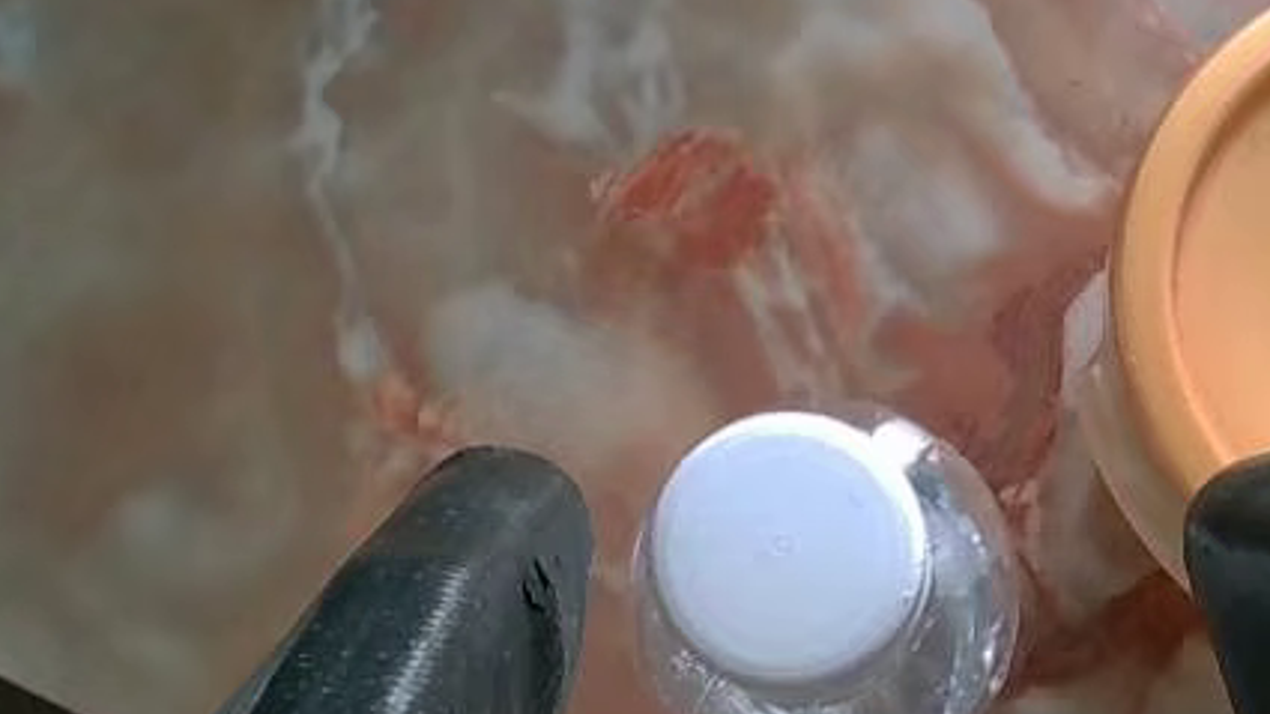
**Question:** Would you mind estimating how wide the white cap is in meters?
**Answer:** 0.027 m

